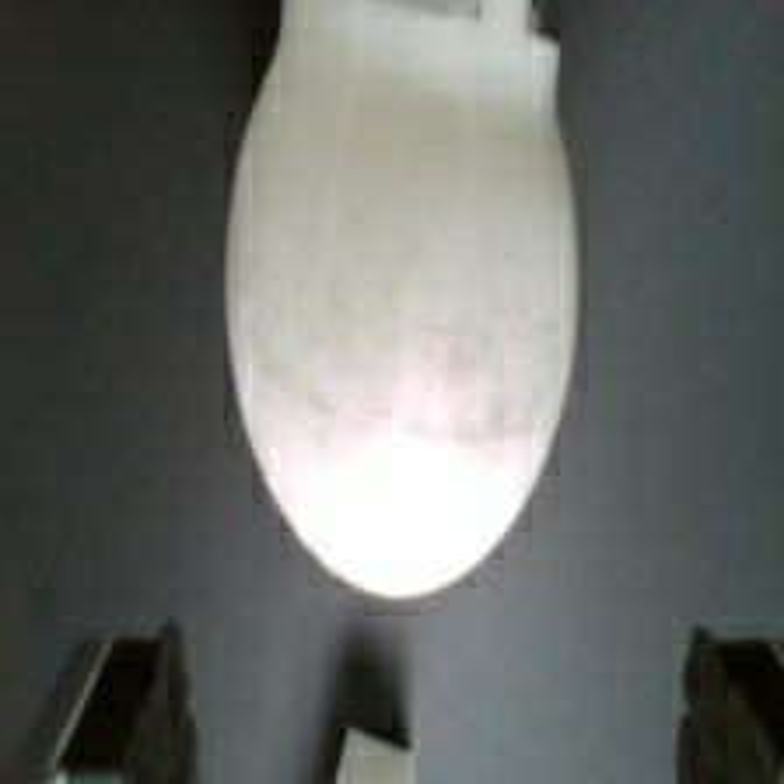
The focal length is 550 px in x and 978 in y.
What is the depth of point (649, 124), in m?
0.12
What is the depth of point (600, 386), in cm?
14.1
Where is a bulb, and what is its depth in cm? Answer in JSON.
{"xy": [400, 271], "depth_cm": 7.0}
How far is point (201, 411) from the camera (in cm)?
13.8
